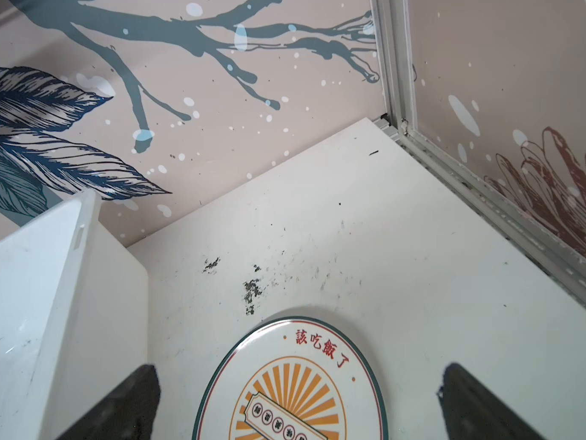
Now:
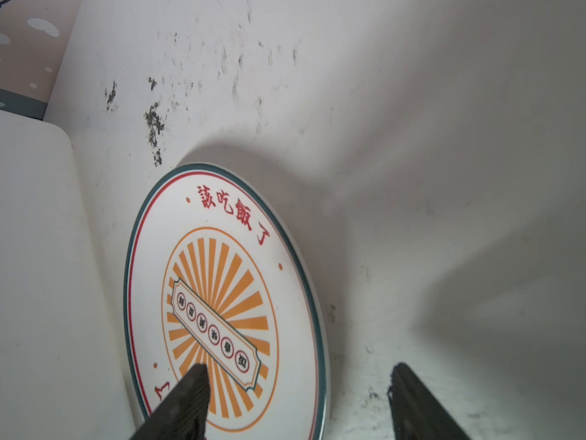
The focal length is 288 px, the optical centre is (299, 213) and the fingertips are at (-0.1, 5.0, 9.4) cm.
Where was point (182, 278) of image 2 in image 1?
[261, 392]
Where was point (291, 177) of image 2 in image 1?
[359, 334]
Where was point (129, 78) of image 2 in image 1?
[234, 260]
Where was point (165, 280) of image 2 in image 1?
[243, 394]
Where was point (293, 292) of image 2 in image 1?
[364, 395]
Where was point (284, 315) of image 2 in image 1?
[352, 412]
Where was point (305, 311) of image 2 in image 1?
[370, 404]
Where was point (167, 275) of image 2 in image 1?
[245, 390]
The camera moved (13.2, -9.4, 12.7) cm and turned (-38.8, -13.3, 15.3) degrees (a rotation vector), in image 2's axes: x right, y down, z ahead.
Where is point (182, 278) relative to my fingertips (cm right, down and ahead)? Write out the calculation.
In image 1: (261, 392)
Lens distortion: small
Without the rotation = (261, 392) rotated by (38.8, 13.3, -15.3) degrees = (348, 174)
Parallax in x = 348 - 182 = 166 px
Pixels from centre = 348 - 299 = 49 px
Depth = (focal length · move right - pixels from centre · move ahead) / parallax = (288 · 13.2 - 49 · 12.7) / 166 = (3801.6 - 622.3) / 166 = 3179.3 / 166 = 19.2 cm
Right of the camera ≈ -7.9 cm
Down from the camera ≈ 4.1 cm
From the fingertips = (right, down, depth) - fingertips = (-7.9, 4.1, 19.2) - (-0.1, 5.0, 9.4) = (-7.8, -0.9, 9.8) cm
Between the fingers? no
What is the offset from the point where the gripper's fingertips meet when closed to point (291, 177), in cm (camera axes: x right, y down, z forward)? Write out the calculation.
In image 1: (359, 334)
Lens distortion: small
Without the rotation = (359, 334) rotated by (38.8, 13.3, -15.3) degrees = (438, 102)
Parallax in x = 438 - 291 = 147 px
Pixels from centre = 438 - 299 = 139 px
Depth = (focal length · move right - pixels from centre · move ahead) / parallax = (288 · 13.2 - 139 · 12.7) / 147 = (3801.6 - 1765.3) / 147 = 2036.3 / 147 = 13.9 cm
Right of the camera = (x - centre x) · depth / focal length = (291 - 299) · 13.9 / 288 = -0.4 cm
Down from the camera = (y - centre y) · depth / focal length = (177 - 213) · 13.9 / 288 = -1.7 cm
From the fingertips = (right, down, depth) - fingertips = (-0.4, -1.7, 13.9) - (-0.1, 5.0, 9.4) = (-0.3, -6.7, 4.5) cm
Between the fingers? no
